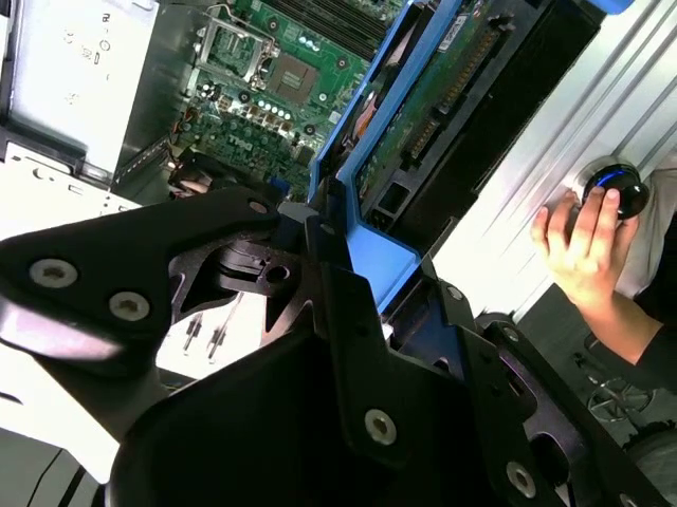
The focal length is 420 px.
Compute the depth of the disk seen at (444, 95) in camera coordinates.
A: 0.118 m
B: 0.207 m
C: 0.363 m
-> A
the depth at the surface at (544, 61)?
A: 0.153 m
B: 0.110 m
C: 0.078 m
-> B
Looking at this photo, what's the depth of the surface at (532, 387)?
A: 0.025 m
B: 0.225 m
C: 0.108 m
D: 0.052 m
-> C
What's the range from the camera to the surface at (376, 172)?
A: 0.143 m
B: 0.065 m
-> A
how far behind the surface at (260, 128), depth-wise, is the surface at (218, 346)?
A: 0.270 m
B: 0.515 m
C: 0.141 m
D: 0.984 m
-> C
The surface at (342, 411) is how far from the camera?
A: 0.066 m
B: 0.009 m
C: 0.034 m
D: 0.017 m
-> A
